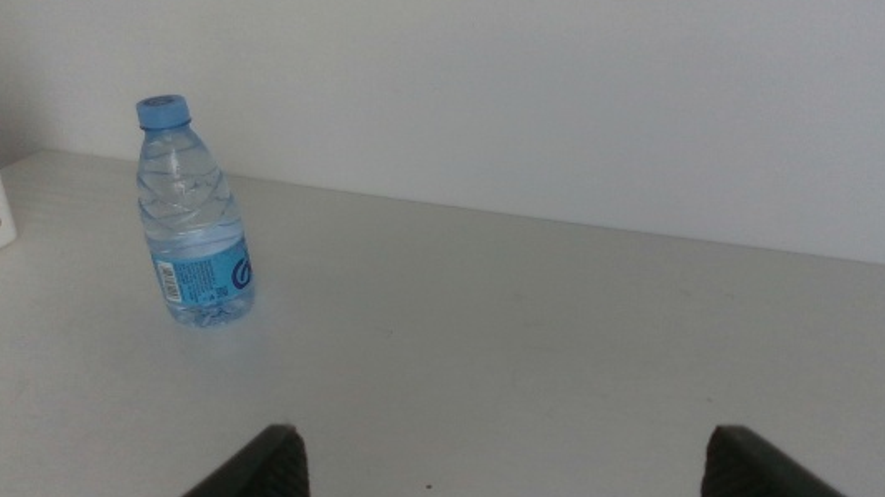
Prompt: narrower than 120 mm, the bottle at (188,208)?
Options: Yes | No
Response: Yes

Prompt: Can you estimate how long the bottle at (188,208) is?
Options: 168 mm | 51 mm | 92 mm | 305 mm
Response: 168 mm

